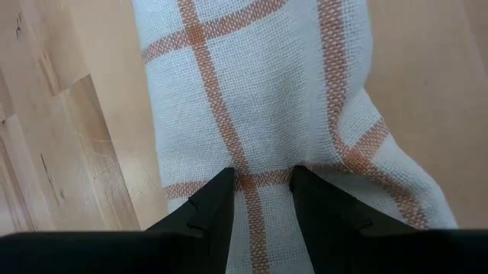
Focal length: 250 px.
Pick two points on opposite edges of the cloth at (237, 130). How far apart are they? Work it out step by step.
Real span: about 10.4 cm
Endpoints: (158, 156), (363, 91)
Span in the image = sqrt((363 - 158)^2 + (156 - 91)^2) = 215 px
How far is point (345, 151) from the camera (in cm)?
9.4
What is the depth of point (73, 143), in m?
0.169
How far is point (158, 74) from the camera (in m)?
0.124
